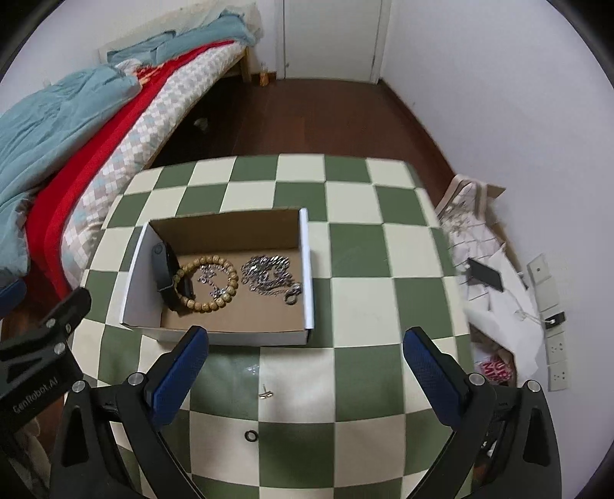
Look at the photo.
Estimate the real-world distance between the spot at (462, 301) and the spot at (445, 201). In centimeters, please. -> Close to 49.3 centimeters.
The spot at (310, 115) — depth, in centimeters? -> 126.7 centimeters or so.
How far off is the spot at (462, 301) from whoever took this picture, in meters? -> 0.254 meters.
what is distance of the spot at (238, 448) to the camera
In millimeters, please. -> Somewhere near 174 millimeters.
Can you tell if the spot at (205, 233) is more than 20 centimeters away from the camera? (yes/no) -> yes
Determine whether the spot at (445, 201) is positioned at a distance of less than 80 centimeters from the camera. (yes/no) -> yes
